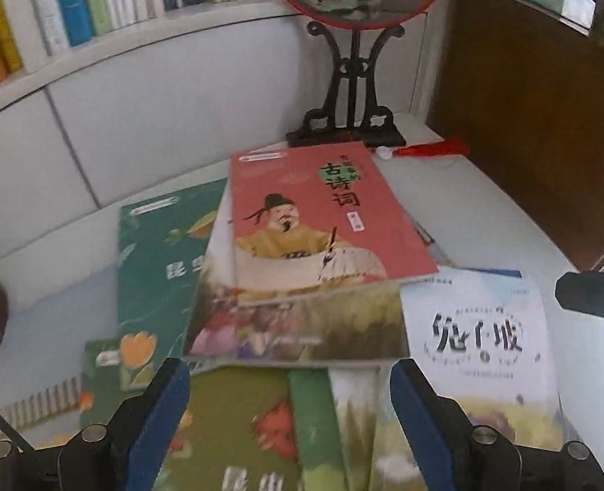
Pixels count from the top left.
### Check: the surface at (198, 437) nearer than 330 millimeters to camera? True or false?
True.

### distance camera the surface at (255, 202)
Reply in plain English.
Along the camera's viewing axis, the surface at (255, 202) is 336 millimeters out.

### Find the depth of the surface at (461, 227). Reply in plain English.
From the lens, the surface at (461, 227) is about 347 millimeters away.

